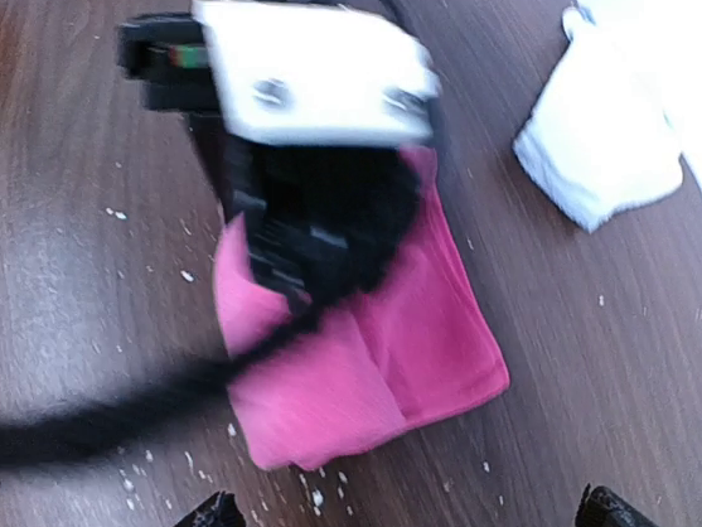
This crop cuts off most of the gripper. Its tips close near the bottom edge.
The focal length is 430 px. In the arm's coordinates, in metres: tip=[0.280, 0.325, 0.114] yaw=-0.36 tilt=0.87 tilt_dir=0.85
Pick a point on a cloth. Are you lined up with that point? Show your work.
Cloth: pixel (596, 145)
Spot straight below the gripper: (327, 489)
Offset right in the picture: about 0.178 m
Offset up in the picture: about 0.223 m
Picture right, in the arm's axes = (cos(yaw), sin(yaw)) = (cos(-0.36), sin(-0.36)) = (0.936, -0.352)
Picture up, in the arm's axes = (-sin(yaw), cos(yaw)) = (0.352, 0.936)
Move = offset right * picture right + offset up * picture up = 0.178 * (0.936, -0.352) + 0.223 * (0.352, 0.936) = (0.245, 0.146) m
Goal = tip + move = (0.280, 0.325) + (0.245, 0.146) = (0.525, 0.471) m
Distance to move = sqrt(0.245^2 + 0.146^2) = 0.285 m
Lined up (within 0.02 m)? 0.285 >= 0.02, so no
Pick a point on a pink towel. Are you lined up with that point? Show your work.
Pink towel: pixel (406, 357)
Spot straight below the gripper: (327, 489)
Offset right in the picture: about 0.034 m
Offset up in the picture: about 0.063 m
Picture right, in the arm's axes = (cos(yaw), sin(yaw)) = (cos(-0.36), sin(-0.36)) = (0.936, -0.352)
Picture up, in the arm's axes = (-sin(yaw), cos(yaw)) = (0.352, 0.936)
Move = offset right * picture right + offset up * picture up = 0.034 * (0.936, -0.352) + 0.063 * (0.352, 0.936) = (0.054, 0.047) m
Goal = tip + move = (0.280, 0.325) + (0.054, 0.047) = (0.334, 0.372) m
Distance to move = sqrt(0.054^2 + 0.047^2) = 0.072 m
Lined up (within 0.02 m)? 0.072 >= 0.02, so no
